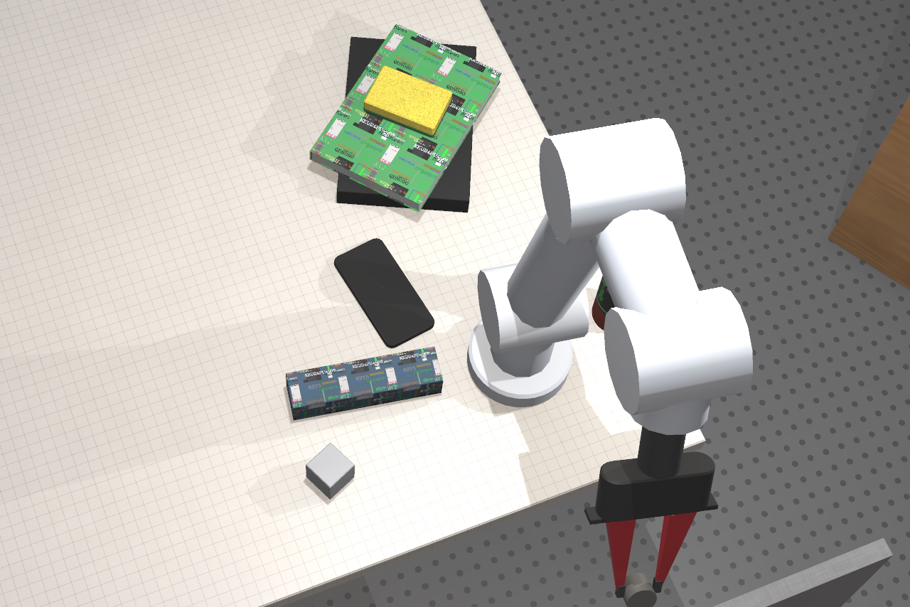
- In this picture, how far from the camera is the book located at [395, 146]?
Options: 3.74 m | 1.20 m | 6.59 m | 2.12 m
- 2.12 m
- Where along the depth axis is the cylinder located at [639, 591], counting from the camera?
Options: 1.65 m | 1.08 m
- 1.65 m
- Estimate depth: the box located at [364, 383].
Options: 0.48 m | 1.98 m | 0.97 m
- 1.98 m
